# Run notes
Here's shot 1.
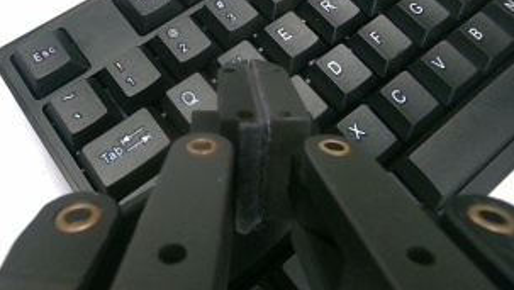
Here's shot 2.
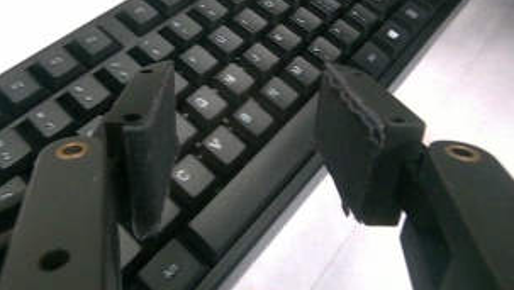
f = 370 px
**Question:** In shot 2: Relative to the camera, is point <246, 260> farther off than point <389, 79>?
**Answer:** no

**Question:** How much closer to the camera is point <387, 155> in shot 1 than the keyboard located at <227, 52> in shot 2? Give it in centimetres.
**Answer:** 6.2 cm

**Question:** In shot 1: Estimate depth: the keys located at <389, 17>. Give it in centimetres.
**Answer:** about 12.7 cm

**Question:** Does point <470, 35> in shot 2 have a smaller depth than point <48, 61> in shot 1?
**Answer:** no

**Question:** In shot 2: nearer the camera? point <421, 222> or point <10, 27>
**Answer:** point <421, 222>

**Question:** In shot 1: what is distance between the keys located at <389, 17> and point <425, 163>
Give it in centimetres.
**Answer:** about 5.1 cm

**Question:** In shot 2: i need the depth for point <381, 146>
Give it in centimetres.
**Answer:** about 8.5 cm

